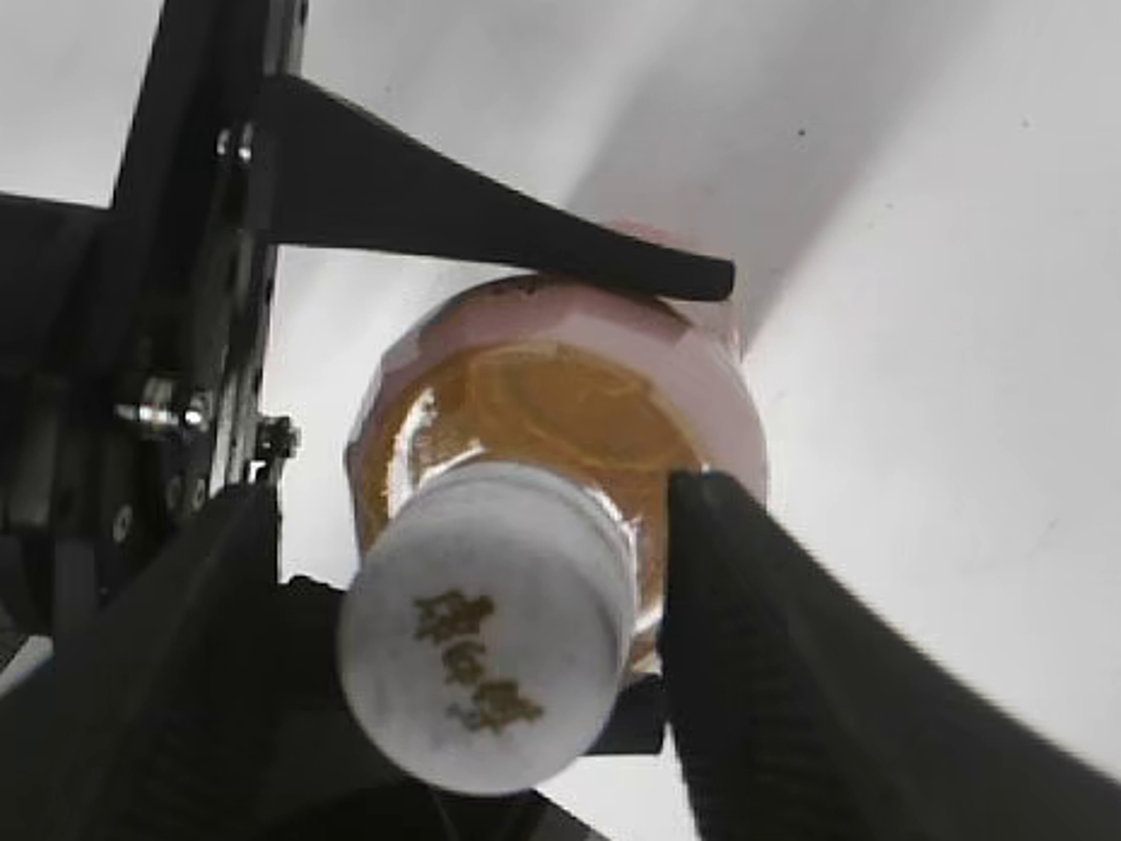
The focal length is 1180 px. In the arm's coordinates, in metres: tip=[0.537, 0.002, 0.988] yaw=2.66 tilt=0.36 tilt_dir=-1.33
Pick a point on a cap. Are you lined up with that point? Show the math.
Cap: at (485, 656)
Going straight down, the gripper lands at: (473, 568)
Gap right in the picture ≈ 0.003 m
Gap up in the picture ≈ -0.008 m
Picture right, in the arm's axes = (cos(yaw), sin(yaw)) = (cos(2.66), sin(2.66)) = (-0.886, 0.463)
Picture up, in the arm's axes = (-sin(yaw), cos(yaw)) = (-0.463, -0.886)
Move = gap right × picture right + gap up × picture up = 0.003 × (-0.886, 0.463) + (-0.008) × (-0.463, -0.886) = (0.001, 0.008) m
Goal = tip + move = (0.537, 0.002) + (0.001, 0.008) = (0.538, 0.010) m
Length of the move = √(0.001² + 0.008²) = 0.008 m
Lined up (within 0.02 m)? 0.008 < 0.02, so yes
